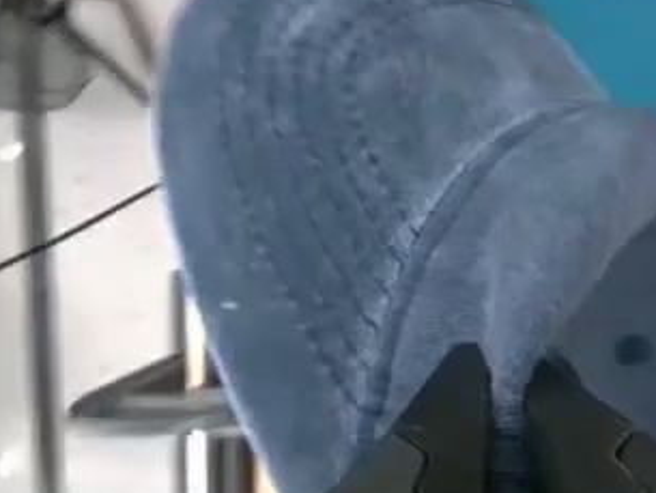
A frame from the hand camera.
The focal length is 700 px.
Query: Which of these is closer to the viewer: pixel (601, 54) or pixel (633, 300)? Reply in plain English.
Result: Pixel (633, 300) is closer to the camera.
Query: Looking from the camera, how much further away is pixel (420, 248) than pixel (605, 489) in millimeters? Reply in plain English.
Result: It's 68 mm farther away.
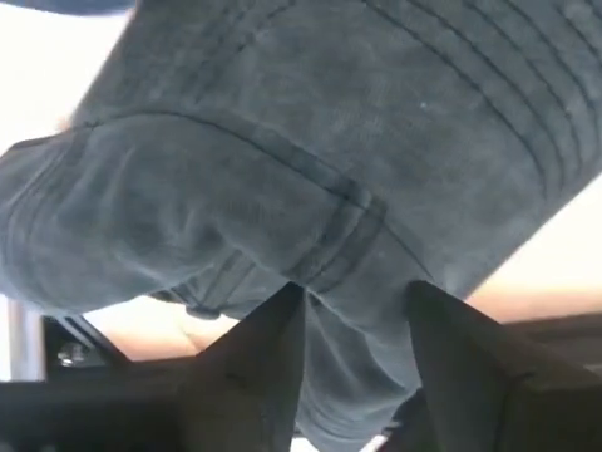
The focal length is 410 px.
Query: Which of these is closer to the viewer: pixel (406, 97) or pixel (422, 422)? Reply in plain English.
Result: Pixel (406, 97) is closer to the camera.
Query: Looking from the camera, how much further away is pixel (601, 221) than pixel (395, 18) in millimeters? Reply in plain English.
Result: It's 61 mm farther away.
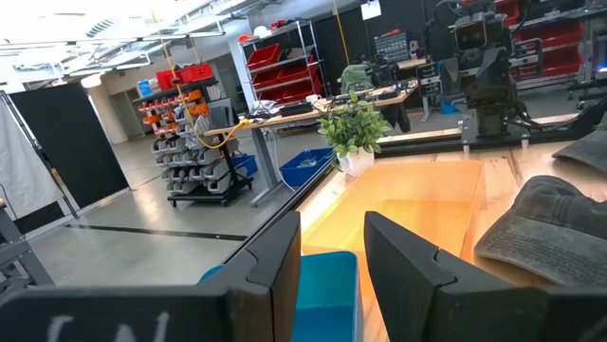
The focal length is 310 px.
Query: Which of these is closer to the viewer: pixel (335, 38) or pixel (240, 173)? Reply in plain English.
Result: Pixel (240, 173) is closer to the camera.
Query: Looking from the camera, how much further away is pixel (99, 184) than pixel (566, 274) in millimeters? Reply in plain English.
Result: It's 3640 mm farther away.
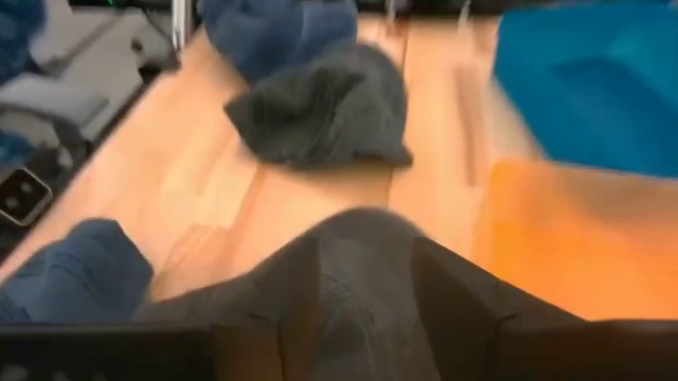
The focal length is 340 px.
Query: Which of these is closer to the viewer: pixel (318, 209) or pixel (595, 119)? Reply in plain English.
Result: Pixel (318, 209) is closer to the camera.
